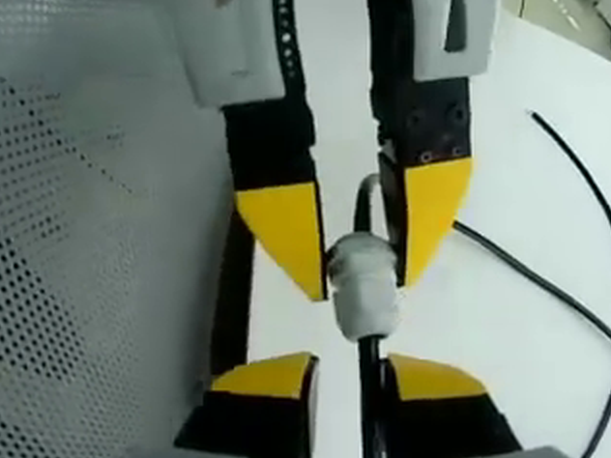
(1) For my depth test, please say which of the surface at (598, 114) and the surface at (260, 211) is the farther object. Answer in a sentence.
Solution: In terms of distance to the camera, between the surface at (598, 114) and the surface at (260, 211) the larger belongs to the surface at (598, 114).
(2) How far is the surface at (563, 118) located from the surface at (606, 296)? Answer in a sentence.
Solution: The vector from the surface at (563, 118) to the surface at (606, 296) has a length of 22.6 centimetres.
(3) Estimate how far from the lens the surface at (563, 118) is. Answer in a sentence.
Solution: Relative to the camera, the surface at (563, 118) sits at a depth of 39.4 centimetres.
